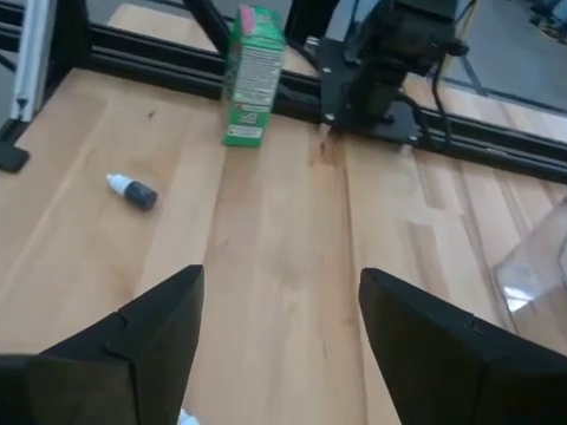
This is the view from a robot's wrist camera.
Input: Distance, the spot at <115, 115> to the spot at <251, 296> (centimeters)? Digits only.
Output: 25.0
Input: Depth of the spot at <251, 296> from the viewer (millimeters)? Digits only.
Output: 312
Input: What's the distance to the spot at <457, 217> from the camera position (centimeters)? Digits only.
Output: 44.4
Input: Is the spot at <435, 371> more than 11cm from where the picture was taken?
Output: No.
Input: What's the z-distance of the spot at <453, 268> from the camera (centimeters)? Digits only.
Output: 39.4
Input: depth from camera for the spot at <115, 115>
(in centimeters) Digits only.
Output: 40.1
